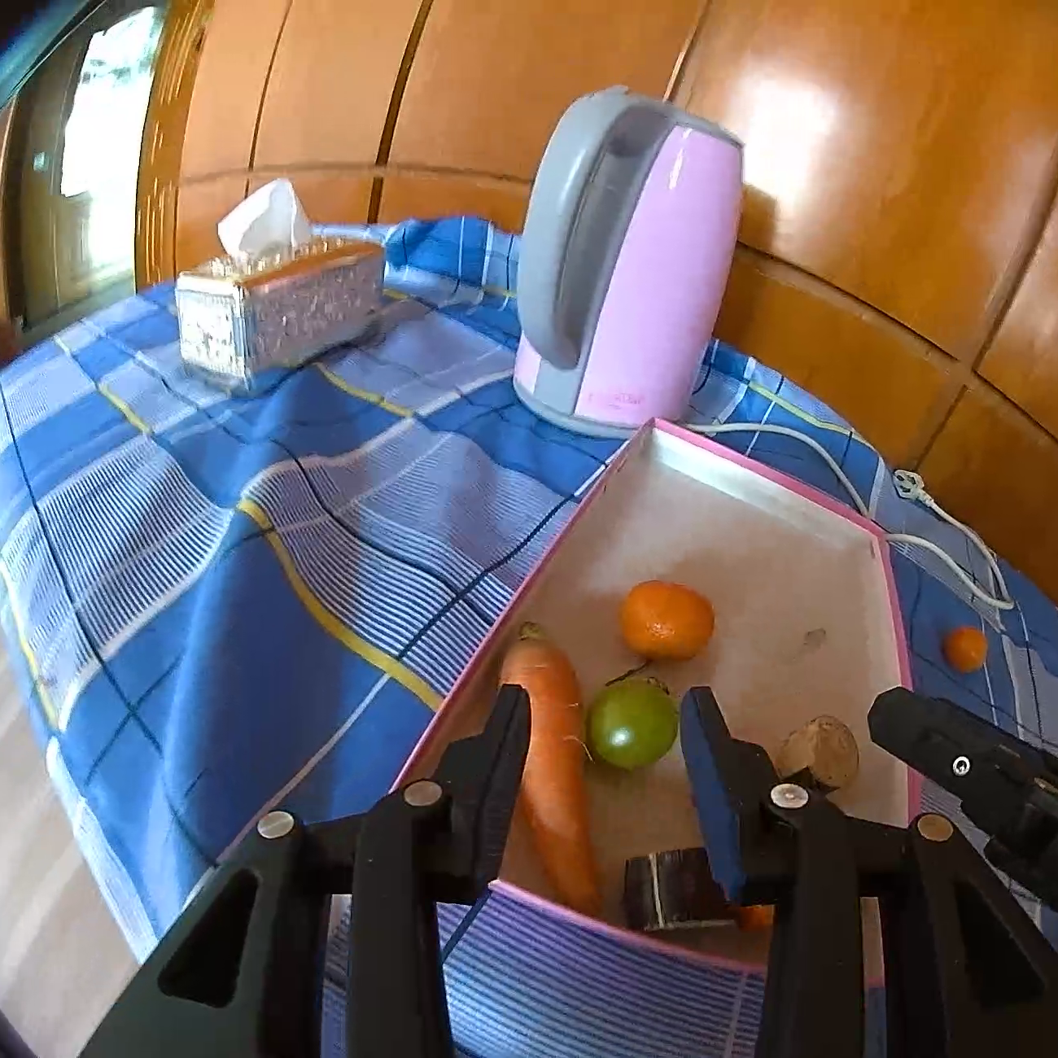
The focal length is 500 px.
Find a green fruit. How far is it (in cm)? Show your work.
Pixel: (634, 725)
Edge pixels: (632, 676), (632, 771)
Size in pixels = 771 − 676 = 95 px
Actual size ≈ 3.4 cm
Depth = focal length × actual size ÷ size in pixels = 500 × 3.4 ÷ 95 = 17.9 cm
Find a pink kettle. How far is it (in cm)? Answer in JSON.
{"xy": [632, 261], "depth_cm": 26.7}
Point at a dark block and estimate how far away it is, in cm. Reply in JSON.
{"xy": [673, 888], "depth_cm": 12.2}
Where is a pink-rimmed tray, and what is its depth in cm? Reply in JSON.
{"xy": [771, 477], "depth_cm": 33.0}
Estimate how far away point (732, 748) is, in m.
0.093
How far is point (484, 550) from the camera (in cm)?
24.1
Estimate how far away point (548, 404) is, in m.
0.345
